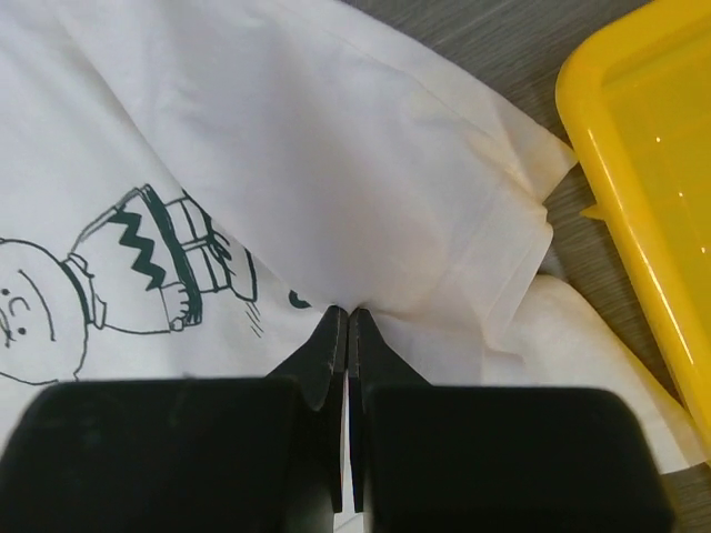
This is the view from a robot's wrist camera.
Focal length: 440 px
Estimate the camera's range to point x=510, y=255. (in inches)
I'd say 7.5 inches.
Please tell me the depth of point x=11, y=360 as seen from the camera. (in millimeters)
Approximately 283 millimeters.
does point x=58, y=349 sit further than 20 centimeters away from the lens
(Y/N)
Y.
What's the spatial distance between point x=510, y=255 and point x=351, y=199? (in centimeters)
They're about 7.5 centimeters apart.
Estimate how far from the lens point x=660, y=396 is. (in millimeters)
191 millimeters, roughly.
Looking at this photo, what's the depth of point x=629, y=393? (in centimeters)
About 19.2 centimeters.
